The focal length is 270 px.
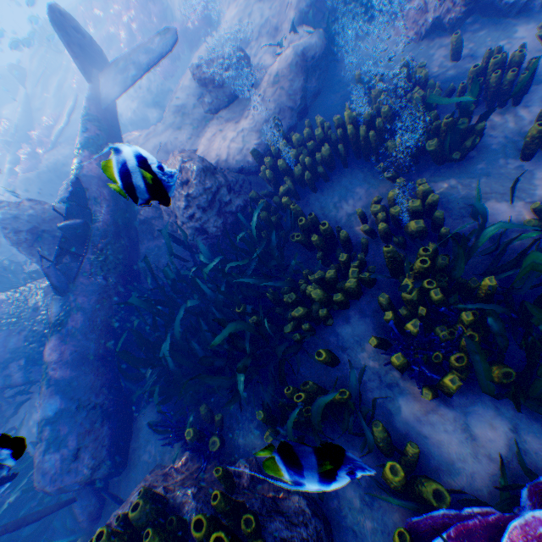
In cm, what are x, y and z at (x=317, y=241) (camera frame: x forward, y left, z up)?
(386, -66, 42)

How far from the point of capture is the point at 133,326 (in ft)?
17.1

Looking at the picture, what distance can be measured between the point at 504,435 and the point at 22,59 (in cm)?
3955

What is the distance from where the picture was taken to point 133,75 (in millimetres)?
6809

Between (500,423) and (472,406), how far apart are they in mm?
239

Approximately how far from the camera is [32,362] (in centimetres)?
586

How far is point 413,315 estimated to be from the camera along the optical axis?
10.7ft

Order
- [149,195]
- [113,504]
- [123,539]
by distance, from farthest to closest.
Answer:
[113,504] > [123,539] > [149,195]

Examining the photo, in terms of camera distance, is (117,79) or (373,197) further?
(117,79)

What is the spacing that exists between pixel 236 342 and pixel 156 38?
803 cm

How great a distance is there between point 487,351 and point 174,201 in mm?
5020

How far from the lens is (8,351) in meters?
6.03

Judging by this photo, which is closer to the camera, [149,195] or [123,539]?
[149,195]

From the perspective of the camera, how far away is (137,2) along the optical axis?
13227 millimetres

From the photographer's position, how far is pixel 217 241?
188 inches

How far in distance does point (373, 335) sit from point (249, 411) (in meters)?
2.00

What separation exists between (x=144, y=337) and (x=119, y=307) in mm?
951

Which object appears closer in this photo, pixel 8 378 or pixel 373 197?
pixel 373 197

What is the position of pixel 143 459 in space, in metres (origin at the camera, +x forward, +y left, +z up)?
(4.36, 2.05, -3.03)

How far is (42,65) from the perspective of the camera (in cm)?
1816

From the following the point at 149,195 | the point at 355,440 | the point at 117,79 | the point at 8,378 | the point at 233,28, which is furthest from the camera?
the point at 233,28

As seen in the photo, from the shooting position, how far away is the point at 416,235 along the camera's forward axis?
356 centimetres

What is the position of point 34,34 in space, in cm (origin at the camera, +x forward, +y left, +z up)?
(1237, 1080, 1080)
